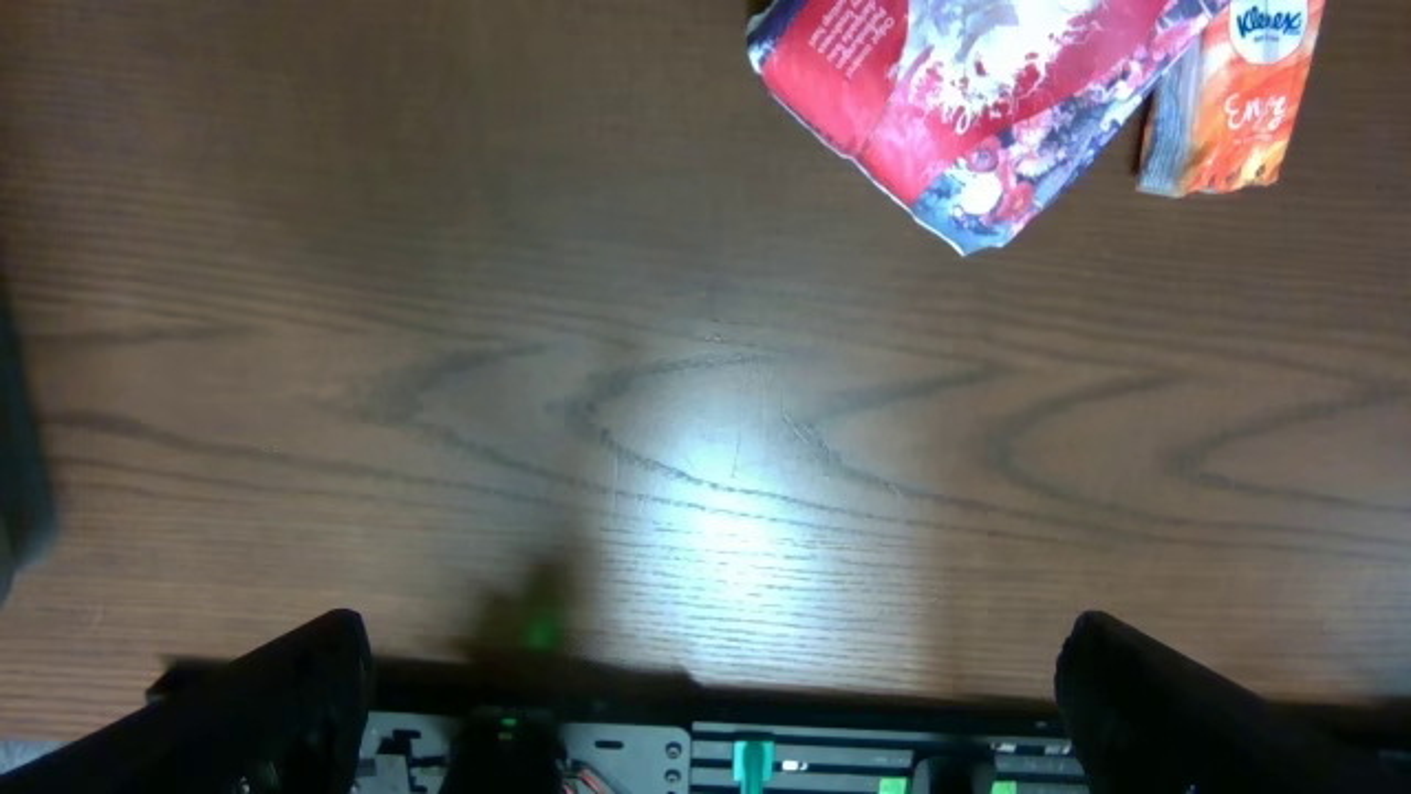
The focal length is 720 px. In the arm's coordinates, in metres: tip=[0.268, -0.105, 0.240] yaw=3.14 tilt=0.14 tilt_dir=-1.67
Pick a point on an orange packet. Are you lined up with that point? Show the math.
Orange packet: at (1226, 100)
Where the gripper would land: (702, 300)
Error right in the image ≈ 0.197 m
Error up in the image ≈ 0.086 m
Image right, in the arm's axes = (cos(yaw), sin(yaw)) = (cos(3.14), sin(3.14)) = (-1.000, 0.002)
Image up, in the arm's axes = (-sin(yaw), cos(yaw)) = (-0.002, -1.000)
Move = error right × image right + error up × image up = 0.197 × (-1.000, 0.002) + 0.086 × (-0.002, -1.000) = (-0.197, -0.086) m
Target = tip + move = (0.268, -0.105) + (-0.197, -0.086) = (0.071, -0.191) m
Length of the move = √((-0.197)² + (-0.086)²) = 0.215 m
Lined up (within 0.02 m)? 0.215 ≥ 0.02, so no
